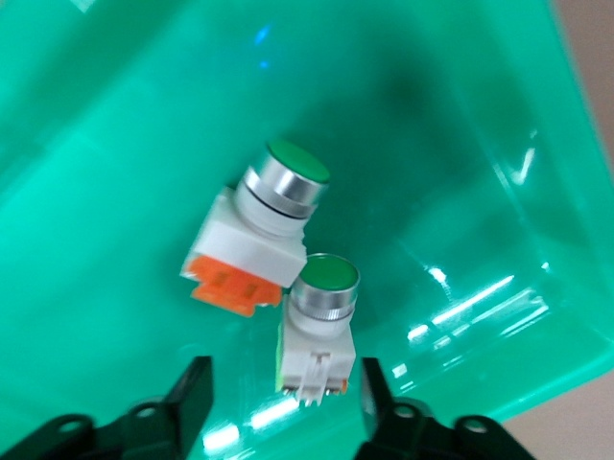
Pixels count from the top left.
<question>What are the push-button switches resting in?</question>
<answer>A shiny green plastic bin</answer>
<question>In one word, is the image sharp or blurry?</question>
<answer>Blurry</answer>
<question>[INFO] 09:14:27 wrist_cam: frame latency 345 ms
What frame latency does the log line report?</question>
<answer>345 ms</answer>
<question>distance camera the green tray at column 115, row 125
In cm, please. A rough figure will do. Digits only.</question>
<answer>13</answer>
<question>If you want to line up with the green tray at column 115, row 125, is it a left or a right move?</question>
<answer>left</answer>
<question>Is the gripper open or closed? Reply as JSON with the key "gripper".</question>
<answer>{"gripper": "open"}</answer>
